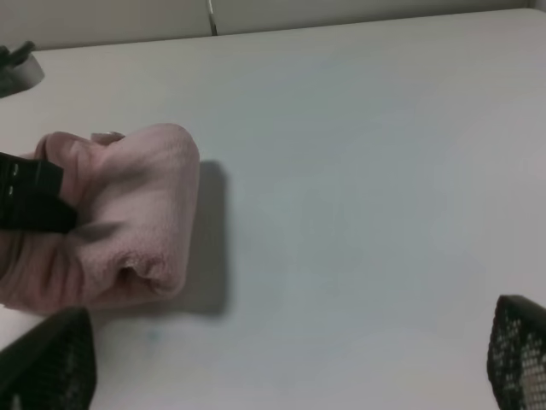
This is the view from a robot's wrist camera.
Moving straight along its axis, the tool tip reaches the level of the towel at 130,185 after 11.2 in.
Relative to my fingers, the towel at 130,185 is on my left.
